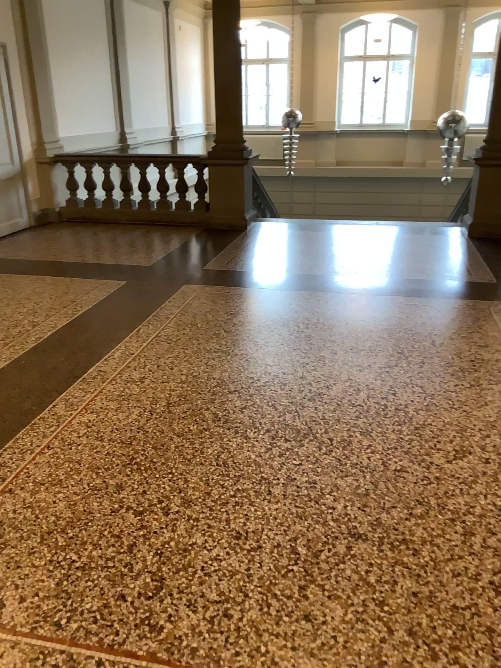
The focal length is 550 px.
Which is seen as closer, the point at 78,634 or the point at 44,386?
the point at 78,634

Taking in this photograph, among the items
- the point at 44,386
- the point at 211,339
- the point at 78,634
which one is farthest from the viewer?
the point at 211,339

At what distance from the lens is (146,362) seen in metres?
3.45

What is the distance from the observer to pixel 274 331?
3.92 meters

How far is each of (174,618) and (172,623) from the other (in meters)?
0.02

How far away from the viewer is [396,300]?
14.8ft

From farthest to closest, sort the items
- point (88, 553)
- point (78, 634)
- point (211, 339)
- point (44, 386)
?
point (211, 339)
point (44, 386)
point (88, 553)
point (78, 634)

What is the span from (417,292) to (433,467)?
249 cm

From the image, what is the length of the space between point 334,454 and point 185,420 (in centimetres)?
78

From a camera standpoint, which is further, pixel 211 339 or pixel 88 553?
pixel 211 339

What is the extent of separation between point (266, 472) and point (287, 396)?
27.1 inches

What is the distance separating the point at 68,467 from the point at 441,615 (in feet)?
5.26

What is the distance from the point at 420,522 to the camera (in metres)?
2.11

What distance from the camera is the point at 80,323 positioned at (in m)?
4.10

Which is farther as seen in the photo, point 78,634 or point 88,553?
point 88,553

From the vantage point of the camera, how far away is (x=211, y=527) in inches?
82.5

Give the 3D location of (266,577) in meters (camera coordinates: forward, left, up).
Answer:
(1.87, -0.06, -0.84)

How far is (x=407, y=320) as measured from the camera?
4.08 m

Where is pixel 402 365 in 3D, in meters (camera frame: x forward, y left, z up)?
(3.39, -0.93, -0.24)

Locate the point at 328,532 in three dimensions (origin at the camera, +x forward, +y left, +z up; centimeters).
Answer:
(206, -30, -77)

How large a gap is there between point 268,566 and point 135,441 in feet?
3.27

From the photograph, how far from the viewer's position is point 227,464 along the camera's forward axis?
247 centimetres

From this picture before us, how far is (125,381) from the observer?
3.23 meters
